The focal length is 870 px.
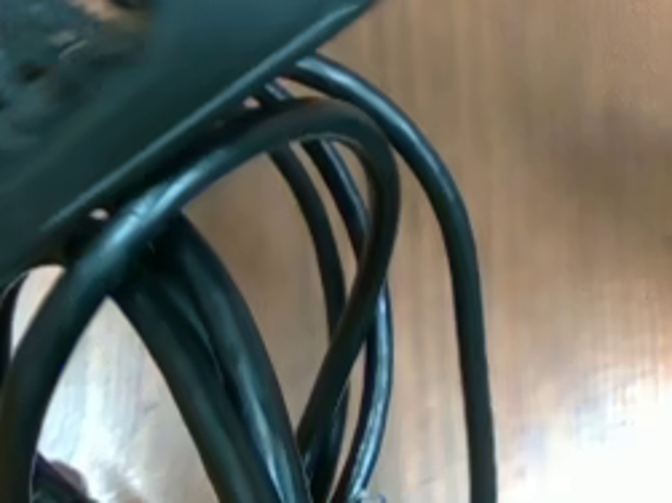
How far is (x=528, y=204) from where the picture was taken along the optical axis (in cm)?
35.8

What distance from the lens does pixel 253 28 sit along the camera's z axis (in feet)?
0.237

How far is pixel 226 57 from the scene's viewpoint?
0.242 feet

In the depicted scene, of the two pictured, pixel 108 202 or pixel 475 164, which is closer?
pixel 108 202

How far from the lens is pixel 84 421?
313 mm

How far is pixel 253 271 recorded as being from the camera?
33.7cm

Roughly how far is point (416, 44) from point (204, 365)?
11.91 inches

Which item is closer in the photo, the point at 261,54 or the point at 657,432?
the point at 261,54

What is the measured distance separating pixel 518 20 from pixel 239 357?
0.325 metres

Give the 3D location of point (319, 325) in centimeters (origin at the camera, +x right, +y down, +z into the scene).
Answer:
(-0.6, 2.8, 33.4)

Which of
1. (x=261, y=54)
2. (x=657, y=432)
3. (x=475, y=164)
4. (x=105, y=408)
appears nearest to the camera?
(x=261, y=54)

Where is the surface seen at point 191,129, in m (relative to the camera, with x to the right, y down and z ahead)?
(-0.013, -0.011, 0.079)

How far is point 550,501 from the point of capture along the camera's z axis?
12.78 inches

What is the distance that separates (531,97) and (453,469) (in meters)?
0.159

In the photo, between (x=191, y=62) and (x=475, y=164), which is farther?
(x=475, y=164)

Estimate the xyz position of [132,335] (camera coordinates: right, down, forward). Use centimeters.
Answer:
(-7.6, 3.1, 32.4)

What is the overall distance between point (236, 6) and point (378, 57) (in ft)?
0.999

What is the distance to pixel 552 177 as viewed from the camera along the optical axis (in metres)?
0.363

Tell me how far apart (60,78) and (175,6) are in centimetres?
1.3

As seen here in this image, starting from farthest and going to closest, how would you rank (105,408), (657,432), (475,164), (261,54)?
(475,164) > (657,432) > (105,408) > (261,54)

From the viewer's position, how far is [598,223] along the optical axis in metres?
0.359

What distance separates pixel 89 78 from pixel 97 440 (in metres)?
0.258

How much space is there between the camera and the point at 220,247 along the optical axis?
338mm
